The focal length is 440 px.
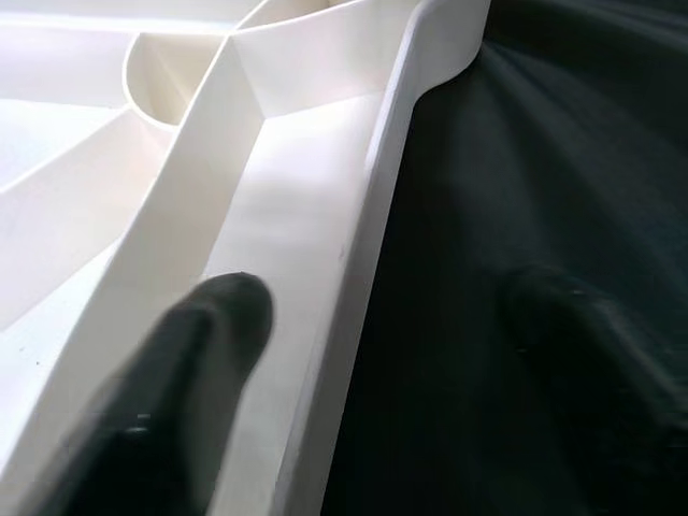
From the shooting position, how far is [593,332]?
7.0 cm

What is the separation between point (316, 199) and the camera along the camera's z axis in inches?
6.05

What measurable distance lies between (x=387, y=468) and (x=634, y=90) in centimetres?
14.1

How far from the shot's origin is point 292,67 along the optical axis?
165mm

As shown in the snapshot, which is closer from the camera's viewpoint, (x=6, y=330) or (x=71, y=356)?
(x=71, y=356)

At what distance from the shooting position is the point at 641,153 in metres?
0.13

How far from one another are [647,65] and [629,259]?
0.258 feet

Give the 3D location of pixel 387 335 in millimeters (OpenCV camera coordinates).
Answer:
(10, 22, 113)

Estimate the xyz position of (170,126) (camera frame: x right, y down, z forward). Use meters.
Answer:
(-0.058, -0.040, 0.142)

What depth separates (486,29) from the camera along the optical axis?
17.6 cm

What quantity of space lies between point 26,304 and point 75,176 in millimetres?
46

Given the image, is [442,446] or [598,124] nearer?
[442,446]

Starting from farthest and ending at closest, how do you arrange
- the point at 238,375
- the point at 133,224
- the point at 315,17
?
the point at 315,17, the point at 133,224, the point at 238,375

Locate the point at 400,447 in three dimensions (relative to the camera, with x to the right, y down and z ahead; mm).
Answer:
(11, 43, 94)

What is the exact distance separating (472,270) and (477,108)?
0.222ft

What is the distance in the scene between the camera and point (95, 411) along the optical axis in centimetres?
5.8

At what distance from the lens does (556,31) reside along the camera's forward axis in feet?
0.54

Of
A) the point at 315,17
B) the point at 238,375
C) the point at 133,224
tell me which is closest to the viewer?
the point at 238,375

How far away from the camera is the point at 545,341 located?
8.4 cm

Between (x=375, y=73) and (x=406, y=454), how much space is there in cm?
12.8

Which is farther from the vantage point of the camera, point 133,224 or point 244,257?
point 244,257

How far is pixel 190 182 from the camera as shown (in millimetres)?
142

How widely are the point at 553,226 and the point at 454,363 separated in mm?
52
